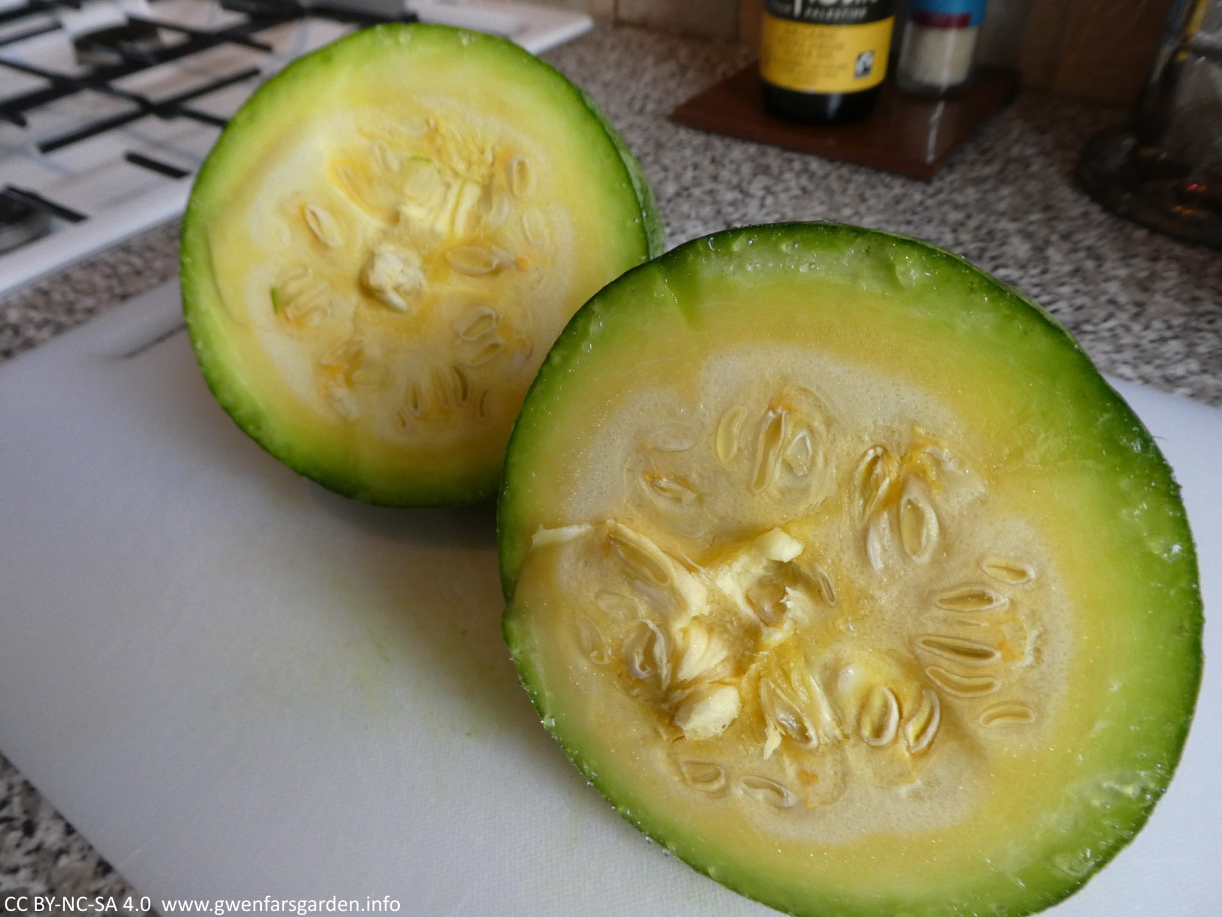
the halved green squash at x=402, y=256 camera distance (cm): 40.2
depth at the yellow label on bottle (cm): 60.5
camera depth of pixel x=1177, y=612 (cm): 29.7
